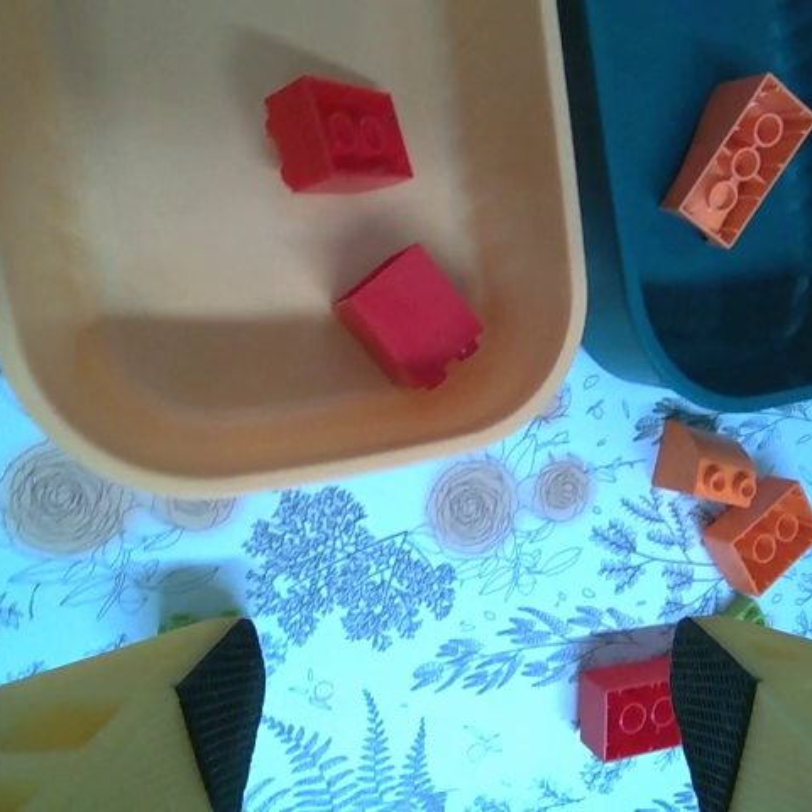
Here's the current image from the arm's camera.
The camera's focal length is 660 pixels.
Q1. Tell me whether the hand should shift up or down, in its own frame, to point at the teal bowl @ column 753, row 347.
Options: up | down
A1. down

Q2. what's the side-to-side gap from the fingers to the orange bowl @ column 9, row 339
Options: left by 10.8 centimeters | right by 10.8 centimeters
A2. left by 10.8 centimeters

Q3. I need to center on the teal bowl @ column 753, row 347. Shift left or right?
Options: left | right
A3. right

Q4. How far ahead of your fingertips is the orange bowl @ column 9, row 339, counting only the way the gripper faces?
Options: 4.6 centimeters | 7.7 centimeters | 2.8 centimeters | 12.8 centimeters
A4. 7.7 centimeters

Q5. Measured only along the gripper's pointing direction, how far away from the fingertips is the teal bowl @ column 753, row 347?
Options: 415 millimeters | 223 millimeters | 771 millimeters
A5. 223 millimeters

